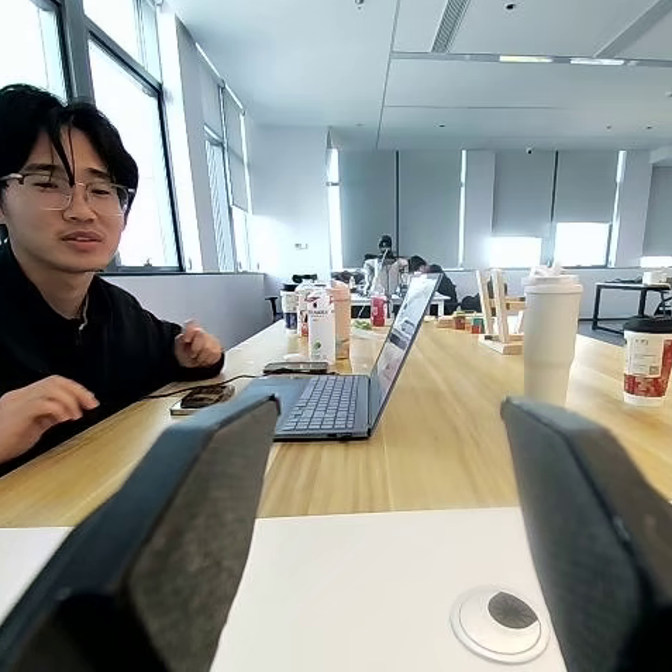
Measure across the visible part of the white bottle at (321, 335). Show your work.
True size ≈ 15.0 cm
Opposite edges: (319, 289), (323, 361)
Size in the image = √((323 − 319)² + (361 − 289)²) = 72 px
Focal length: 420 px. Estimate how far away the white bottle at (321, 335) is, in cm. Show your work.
Depth = focal length × true size ÷ size in the image = 420 × 15.0 ÷ 72 = 87.5 cm
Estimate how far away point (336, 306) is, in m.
0.95
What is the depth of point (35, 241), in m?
0.57
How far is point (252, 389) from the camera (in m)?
0.74
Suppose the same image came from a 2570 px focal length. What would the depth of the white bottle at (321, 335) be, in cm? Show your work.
Depth = focal length × true size ÷ size in the image = 2570 × 15.0 ÷ 72 = 535.4 cm
